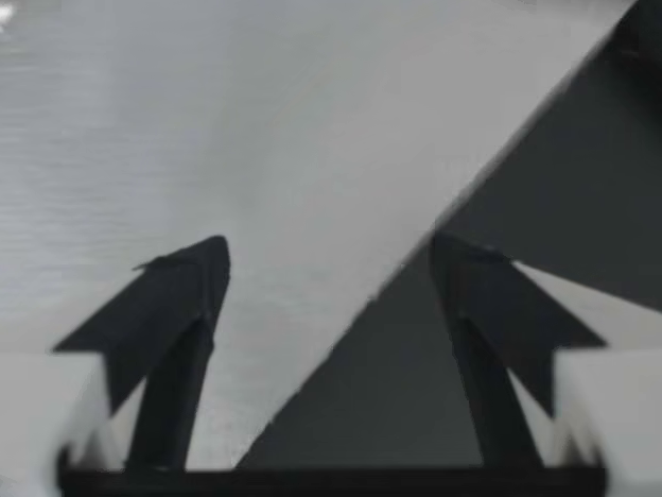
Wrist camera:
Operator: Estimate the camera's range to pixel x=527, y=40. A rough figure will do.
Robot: ~24 centimeters
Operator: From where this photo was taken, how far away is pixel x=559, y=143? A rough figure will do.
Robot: ~24 centimeters
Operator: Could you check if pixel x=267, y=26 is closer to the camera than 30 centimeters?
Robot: Yes
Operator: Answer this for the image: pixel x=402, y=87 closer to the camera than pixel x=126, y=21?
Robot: No
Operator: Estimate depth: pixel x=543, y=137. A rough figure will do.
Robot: ~24 centimeters
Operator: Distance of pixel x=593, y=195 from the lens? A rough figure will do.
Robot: ~25 centimeters
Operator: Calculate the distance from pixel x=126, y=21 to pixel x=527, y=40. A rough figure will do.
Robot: ~14 centimeters
